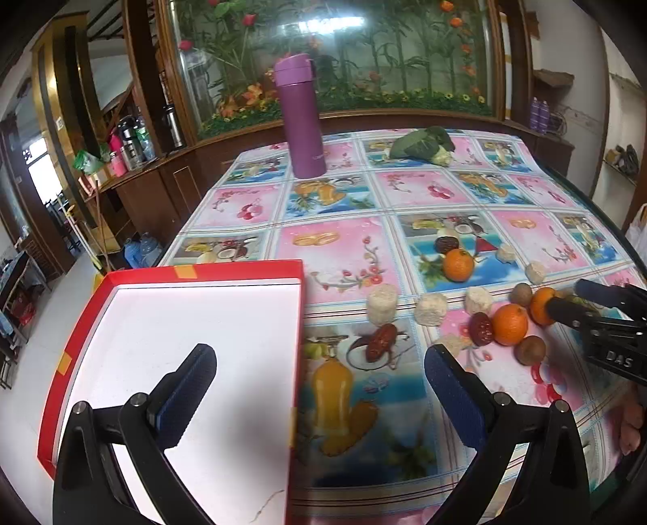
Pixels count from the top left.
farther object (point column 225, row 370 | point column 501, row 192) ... point column 501, row 192
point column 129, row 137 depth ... 1.107 m
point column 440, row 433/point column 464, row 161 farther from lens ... point column 464, row 161
